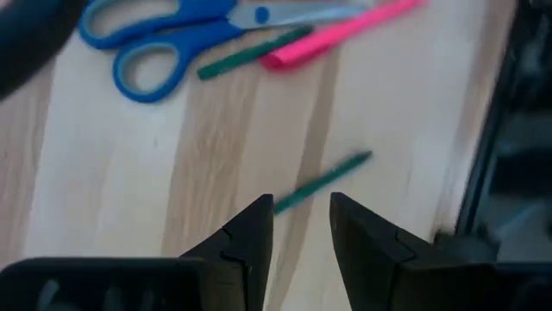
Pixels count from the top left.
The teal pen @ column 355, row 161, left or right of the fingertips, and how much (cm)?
right: 4.9
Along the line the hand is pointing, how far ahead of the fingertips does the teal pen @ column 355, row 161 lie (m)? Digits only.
0.104
